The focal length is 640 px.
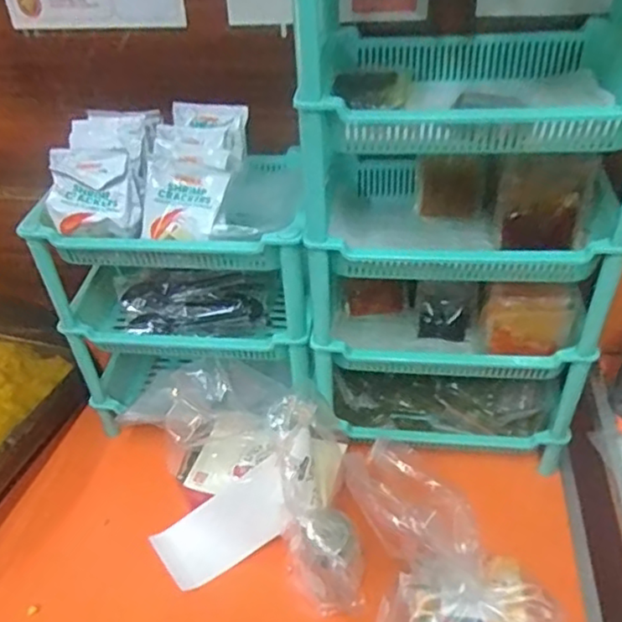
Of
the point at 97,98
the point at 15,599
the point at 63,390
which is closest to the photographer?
the point at 15,599

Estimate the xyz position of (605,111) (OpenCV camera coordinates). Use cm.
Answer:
(22.9, -15.5, 51.8)

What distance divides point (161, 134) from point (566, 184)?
43.9 cm

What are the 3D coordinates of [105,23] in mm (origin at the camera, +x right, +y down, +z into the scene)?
(-228, -316, 718)

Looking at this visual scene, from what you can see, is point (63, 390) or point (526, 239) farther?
point (63, 390)

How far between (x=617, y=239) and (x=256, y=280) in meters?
0.411

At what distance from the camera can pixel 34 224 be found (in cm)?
68.1

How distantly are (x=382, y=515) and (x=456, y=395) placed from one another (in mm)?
282

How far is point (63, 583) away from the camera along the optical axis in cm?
70.6

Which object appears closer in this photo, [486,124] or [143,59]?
[486,124]

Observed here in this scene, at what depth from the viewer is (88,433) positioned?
2.919ft

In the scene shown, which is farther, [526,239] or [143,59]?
[143,59]

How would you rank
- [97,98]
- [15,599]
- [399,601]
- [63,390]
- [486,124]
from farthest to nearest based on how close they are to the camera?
[63,390] > [97,98] > [15,599] > [399,601] > [486,124]

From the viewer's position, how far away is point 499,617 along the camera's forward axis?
58.2 centimetres

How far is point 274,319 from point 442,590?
38.7cm

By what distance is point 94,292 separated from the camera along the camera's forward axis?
2.706 feet

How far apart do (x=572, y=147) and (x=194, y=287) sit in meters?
0.459

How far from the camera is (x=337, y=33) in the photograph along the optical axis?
660mm

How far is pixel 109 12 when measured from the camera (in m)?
0.715

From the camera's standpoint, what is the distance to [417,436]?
78.9 centimetres

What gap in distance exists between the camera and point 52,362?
935mm

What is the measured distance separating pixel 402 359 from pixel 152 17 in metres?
0.465

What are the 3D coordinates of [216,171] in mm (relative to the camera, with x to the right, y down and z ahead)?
(-100, -147, 682)
